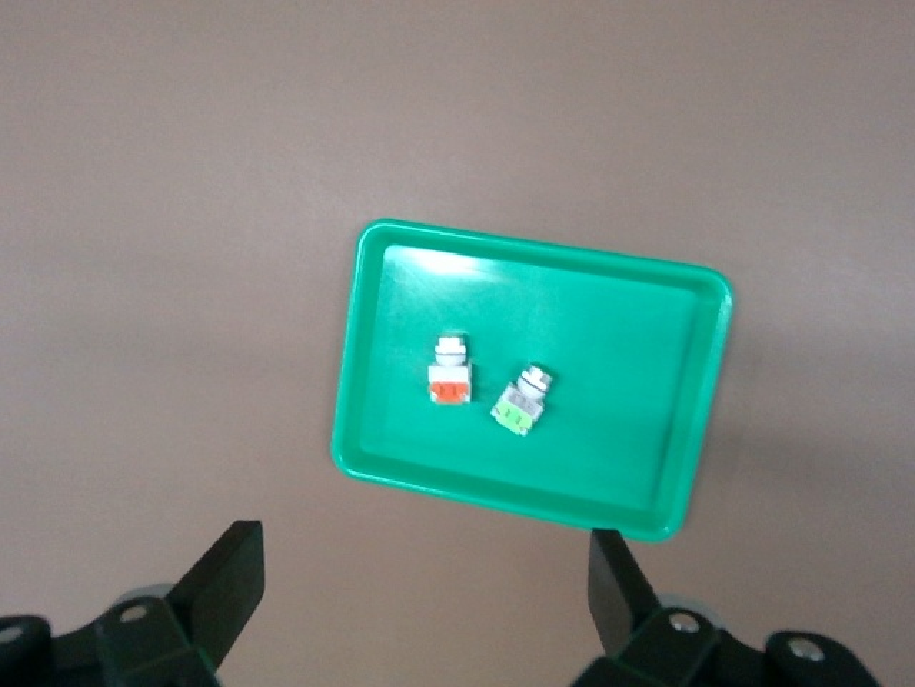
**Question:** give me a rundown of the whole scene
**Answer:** A green tray sits at a slight angle on a plain brownish-grey surface. Two small white pieces lie inside it, one with an orange end and the other with a light green end. Two black gripper fingers come in from the bottom corners, and the rest of the surface is empty.

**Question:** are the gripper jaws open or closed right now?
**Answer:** Open, spread apart

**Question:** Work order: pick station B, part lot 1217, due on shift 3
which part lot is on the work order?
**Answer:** The part lot is 1217.

**Question:** Do I correct left or right to get aligned with the tray near [658, 460]?
**Answer:** Right

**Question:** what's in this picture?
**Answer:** A green rectangular tray holding two small white parts, one with an orange end and one with a light green end, with black gripper fingers at the bottom edge.

